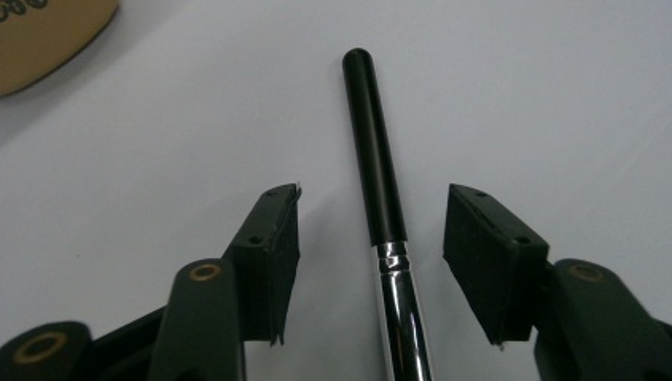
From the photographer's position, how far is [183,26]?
148 millimetres

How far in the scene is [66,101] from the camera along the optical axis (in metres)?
0.14

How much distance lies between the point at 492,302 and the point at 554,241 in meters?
0.06

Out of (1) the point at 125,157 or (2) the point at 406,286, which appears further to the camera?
(1) the point at 125,157

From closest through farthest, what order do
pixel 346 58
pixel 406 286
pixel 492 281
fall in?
pixel 492 281 → pixel 406 286 → pixel 346 58

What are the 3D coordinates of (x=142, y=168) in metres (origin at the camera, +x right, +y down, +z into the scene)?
(-0.074, -0.009, 0.132)

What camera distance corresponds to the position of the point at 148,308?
11.7 cm

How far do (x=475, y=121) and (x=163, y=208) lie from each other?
120 millimetres

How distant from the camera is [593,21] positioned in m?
0.14

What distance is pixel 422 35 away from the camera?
14.0 cm

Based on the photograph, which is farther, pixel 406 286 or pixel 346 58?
pixel 346 58

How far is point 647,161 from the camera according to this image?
12.1cm

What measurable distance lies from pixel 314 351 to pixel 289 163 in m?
0.07

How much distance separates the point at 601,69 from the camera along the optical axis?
132 millimetres

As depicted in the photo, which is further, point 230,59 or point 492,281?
point 230,59

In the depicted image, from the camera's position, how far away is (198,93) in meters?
0.14

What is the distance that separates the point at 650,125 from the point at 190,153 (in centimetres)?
17.1

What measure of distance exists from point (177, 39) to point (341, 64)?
0.235ft

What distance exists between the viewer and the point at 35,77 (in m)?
0.14

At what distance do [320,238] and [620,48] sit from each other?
137 millimetres

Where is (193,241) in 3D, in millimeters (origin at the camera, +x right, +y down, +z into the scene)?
(-51, 18, 123)

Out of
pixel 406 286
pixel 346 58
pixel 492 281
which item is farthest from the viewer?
pixel 346 58

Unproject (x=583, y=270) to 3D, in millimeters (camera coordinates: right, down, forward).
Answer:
(48, 15, 66)
